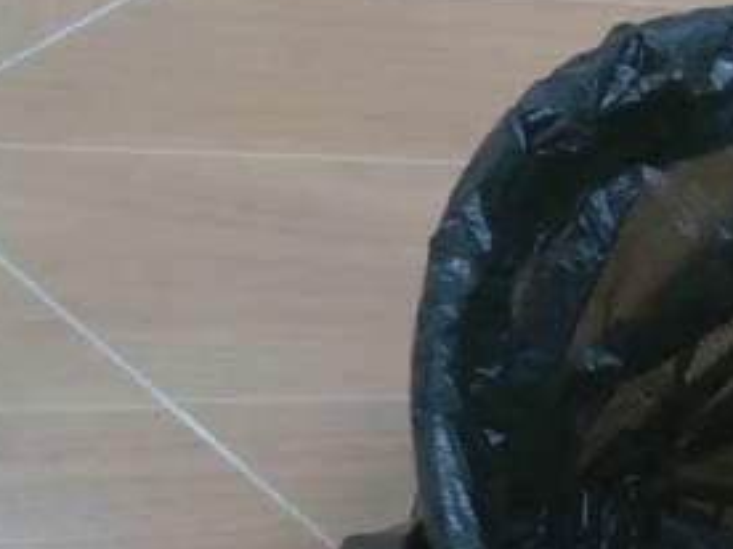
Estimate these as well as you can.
Tell me which of the floor at column 41, row 250 and the surface at column 588, row 27 sits nearer to the lens.
Answer: Pretty sure it's the floor at column 41, row 250.
Tell me which of the surface at column 322, row 72 and the surface at column 120, row 364 sits nearer to the lens.
Answer: Pretty sure it's the surface at column 120, row 364.
Camera distance of the surface at column 134, row 375? In cm, please.
Answer: Somewhere near 46.8 centimeters.
Compute the depth of the surface at column 399, row 285 in camera coordinates. In cm, please.
Answer: 51.0 centimeters.
How much distance separates the camera from the surface at column 128, row 441? In cm, please.
Answer: It's 44.9 centimeters away.
what is distance of the surface at column 330, row 476 to the camera
In cm, please.
Answer: 44.9 centimeters from the camera.
How much is the distance from the surface at column 322, row 72 to the floor at column 41, row 250? In cm, please.
Answer: About 18.1 centimeters apart.
